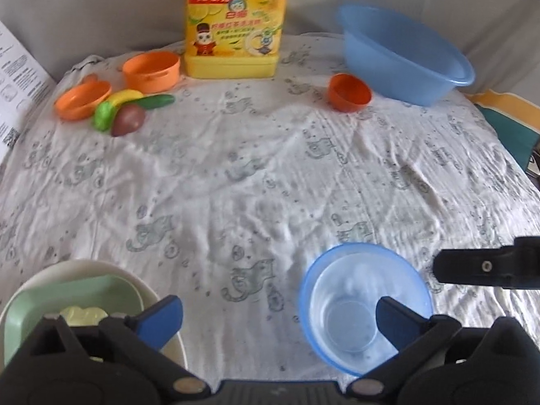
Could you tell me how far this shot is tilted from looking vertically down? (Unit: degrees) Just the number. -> 40
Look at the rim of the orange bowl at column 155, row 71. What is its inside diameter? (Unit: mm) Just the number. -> 87
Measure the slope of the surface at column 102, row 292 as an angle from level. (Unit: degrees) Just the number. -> 21
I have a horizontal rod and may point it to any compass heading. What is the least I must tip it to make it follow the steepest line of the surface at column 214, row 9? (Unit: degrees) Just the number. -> 88
